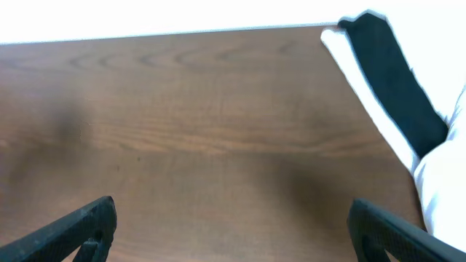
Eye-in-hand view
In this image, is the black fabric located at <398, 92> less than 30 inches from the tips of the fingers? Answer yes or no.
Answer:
Yes.
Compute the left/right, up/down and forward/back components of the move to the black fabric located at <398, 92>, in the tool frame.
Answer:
10.9 inches to the right, 1.3 inches down and 12.3 inches forward.
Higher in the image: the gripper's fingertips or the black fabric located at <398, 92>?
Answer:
The black fabric located at <398, 92>.
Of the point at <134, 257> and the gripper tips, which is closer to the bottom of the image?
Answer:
The point at <134, 257>.
